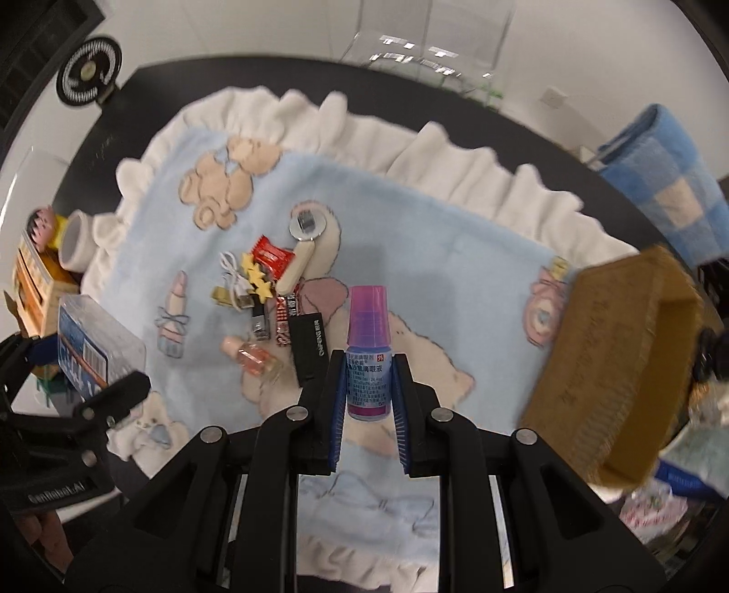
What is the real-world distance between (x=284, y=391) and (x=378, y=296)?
0.190m

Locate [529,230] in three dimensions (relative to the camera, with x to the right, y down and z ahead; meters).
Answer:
(0.183, -0.065, 0.273)

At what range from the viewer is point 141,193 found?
280 millimetres

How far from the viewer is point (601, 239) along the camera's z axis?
27.2cm

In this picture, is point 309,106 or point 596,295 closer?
point 596,295

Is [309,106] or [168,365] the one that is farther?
[309,106]

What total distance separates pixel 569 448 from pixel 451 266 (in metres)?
0.206

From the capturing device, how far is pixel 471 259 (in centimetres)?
27.1

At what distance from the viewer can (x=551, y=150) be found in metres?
0.299

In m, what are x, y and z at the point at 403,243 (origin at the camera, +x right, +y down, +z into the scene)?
(0.036, -0.045, 0.274)

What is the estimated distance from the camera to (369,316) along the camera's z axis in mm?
114

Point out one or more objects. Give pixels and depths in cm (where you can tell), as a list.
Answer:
- small purple-capped bottle (367, 351): 11.1 cm
- brown basket (615, 356)

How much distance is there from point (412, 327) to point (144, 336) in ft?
1.032

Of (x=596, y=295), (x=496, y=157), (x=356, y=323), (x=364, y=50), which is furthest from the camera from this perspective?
(x=364, y=50)

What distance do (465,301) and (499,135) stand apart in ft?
0.760

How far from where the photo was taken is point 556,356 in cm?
23.7

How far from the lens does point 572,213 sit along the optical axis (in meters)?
0.256

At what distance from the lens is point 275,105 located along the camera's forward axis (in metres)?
0.300
